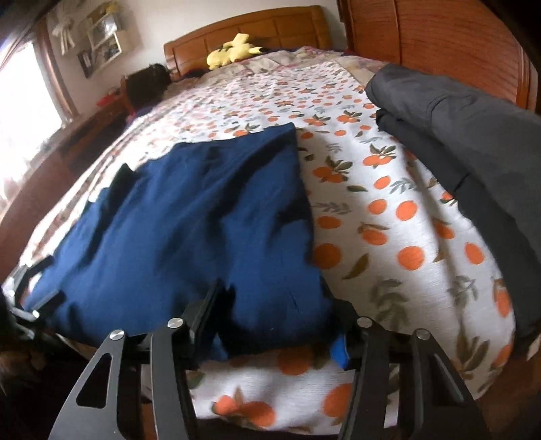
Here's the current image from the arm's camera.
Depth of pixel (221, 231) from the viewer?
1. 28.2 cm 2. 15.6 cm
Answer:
2. 15.6 cm
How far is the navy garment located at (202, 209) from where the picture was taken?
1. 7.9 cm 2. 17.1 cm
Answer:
2. 17.1 cm
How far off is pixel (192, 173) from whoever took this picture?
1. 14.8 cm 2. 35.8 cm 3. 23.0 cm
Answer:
3. 23.0 cm
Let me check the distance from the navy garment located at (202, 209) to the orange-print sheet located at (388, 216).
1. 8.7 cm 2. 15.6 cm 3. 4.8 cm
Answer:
2. 15.6 cm
